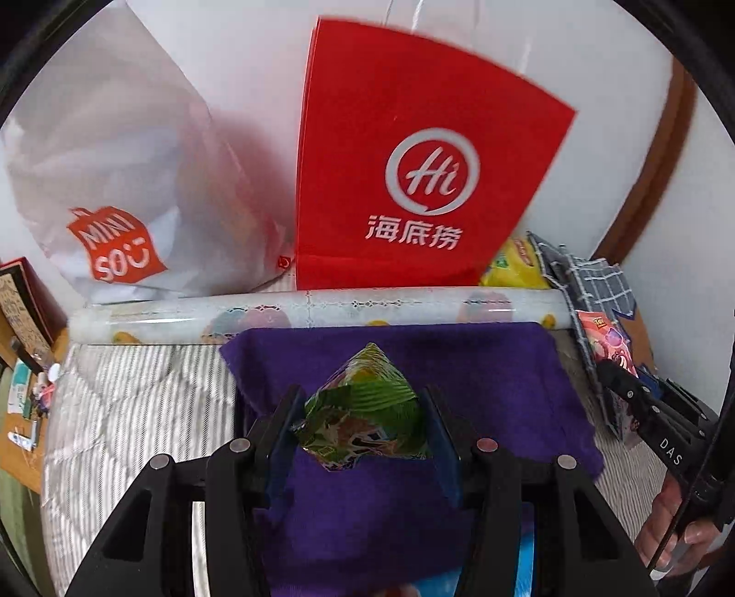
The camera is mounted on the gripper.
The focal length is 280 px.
1. distance from the surface at (x=562, y=159) to the surface at (x=497, y=534), in mm? A rough figure will do. Number only.
508
2. Tell me the distance from the viewpoint to the surface at (x=292, y=415). (Unit: mm) A rough figure will do. Number only.
90
3. What's the z-distance of the surface at (x=562, y=159) from the camera, in mm? A rough figure will do. Number only.
317
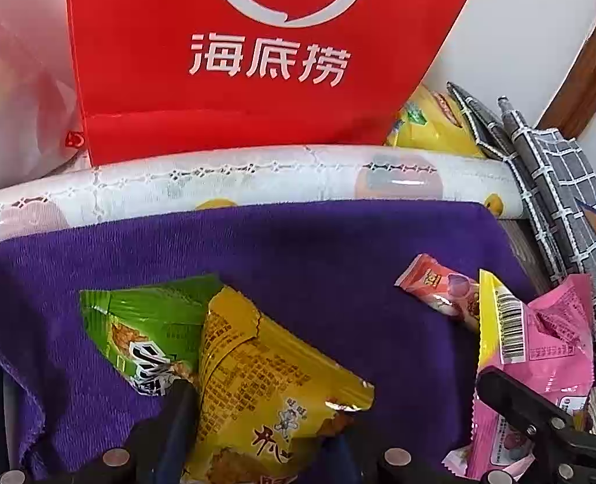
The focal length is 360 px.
4. distance from the surface at (x=118, y=88) to the surface at (x=166, y=52), in mm? A rough figure will do. Number only.
35
5. Tell me the distance from the viewpoint to the surface at (x=118, y=88). (Unit: mm) A rough figure will do. Number only.
171
6. What's the z-distance of the surface at (x=164, y=261) from the camera, in mm? A rough figure will do. Number only.
167
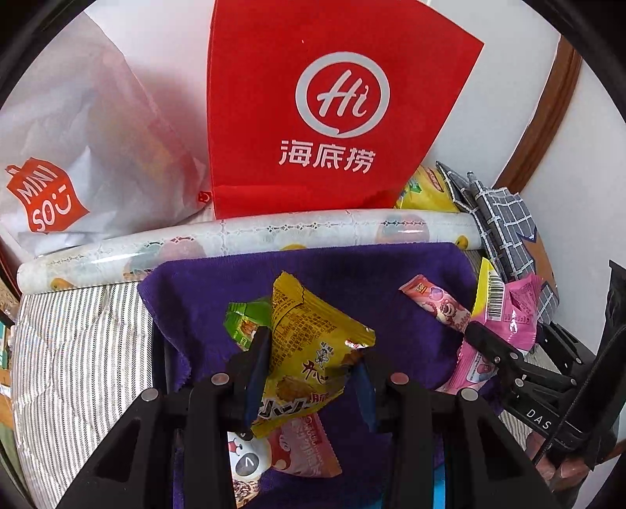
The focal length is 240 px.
7. distance from the surface at (x=434, y=248) to the surface at (x=210, y=310), in mm? A rough figure will do. Number only.
245
8. Tell me the distance from the viewpoint to the surface at (x=458, y=202). (Unit: mm) A rough figure will do. Number only.
333
9. What's the z-distance of the surface at (x=407, y=367) from the camera, in mm? A rough figure will do. Number only.
194
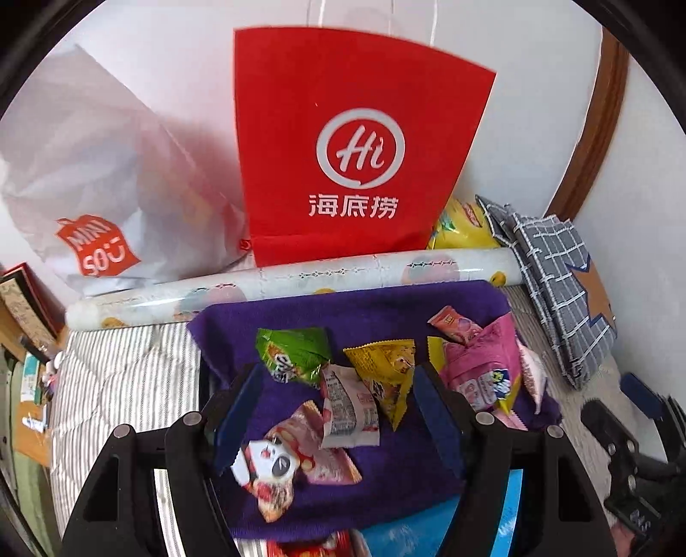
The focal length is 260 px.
10. distance from the surface at (x=521, y=176) to the surface at (x=443, y=148), in mm? A rough figure will do. Number only.
345
11. Tell me the distance from the viewpoint to the surface at (x=214, y=407). (Unit: mm) A rough figure will do. Number only.
77
12. What's the z-distance of the surface at (x=443, y=148) from the camera, in mm? A rough figure will do. Number only.
212
